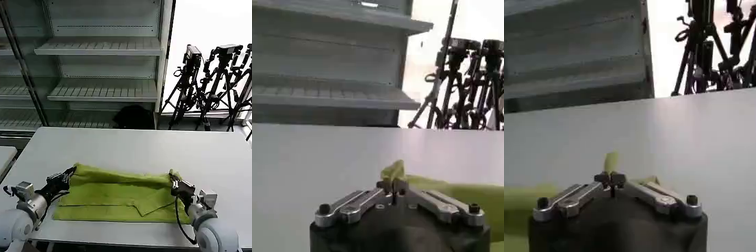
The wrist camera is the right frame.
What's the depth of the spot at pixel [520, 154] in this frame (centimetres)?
39.0 cm, roughly.
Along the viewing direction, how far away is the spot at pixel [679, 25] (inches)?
About 50.0 in from the camera.
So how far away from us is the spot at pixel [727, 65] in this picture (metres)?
Depth: 1.074 m.
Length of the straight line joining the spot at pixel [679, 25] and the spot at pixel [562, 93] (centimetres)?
Around 78.5 cm, point to point.
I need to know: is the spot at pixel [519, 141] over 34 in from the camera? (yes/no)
no
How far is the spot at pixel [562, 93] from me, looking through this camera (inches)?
Looks like 55.3 in.
